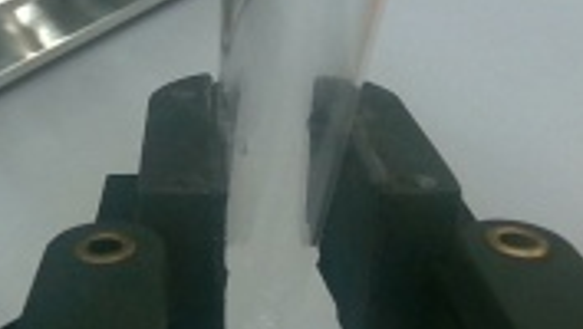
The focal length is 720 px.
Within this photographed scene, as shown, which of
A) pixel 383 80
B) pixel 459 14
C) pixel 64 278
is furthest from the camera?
pixel 459 14

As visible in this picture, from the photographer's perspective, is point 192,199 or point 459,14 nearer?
point 192,199

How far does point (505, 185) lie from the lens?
0.252m

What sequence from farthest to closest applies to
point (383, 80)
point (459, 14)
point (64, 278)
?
point (459, 14)
point (383, 80)
point (64, 278)

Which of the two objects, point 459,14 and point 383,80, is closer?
point 383,80

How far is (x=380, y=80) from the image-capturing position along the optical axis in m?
0.283

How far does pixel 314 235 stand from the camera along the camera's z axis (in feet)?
0.309

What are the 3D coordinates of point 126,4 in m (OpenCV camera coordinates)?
(-0.069, -0.066, 0.290)

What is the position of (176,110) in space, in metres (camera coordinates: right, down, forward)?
(-0.015, -0.007, 0.094)

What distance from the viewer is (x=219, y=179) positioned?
0.081 meters

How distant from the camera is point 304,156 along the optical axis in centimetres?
8.3

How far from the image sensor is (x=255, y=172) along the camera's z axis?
8.5 cm

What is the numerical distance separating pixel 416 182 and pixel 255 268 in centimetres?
2.6

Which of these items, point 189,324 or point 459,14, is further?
point 459,14

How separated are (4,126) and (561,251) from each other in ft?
0.769

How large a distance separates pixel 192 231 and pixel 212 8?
244 millimetres

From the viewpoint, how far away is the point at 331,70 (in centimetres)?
7.5

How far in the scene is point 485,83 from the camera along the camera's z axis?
0.927ft

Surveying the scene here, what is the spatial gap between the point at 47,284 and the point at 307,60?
34 mm

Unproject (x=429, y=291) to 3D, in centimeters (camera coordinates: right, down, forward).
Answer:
(1.5, 1.4, 8.4)

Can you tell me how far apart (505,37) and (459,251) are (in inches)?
9.40

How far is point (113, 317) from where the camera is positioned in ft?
0.205
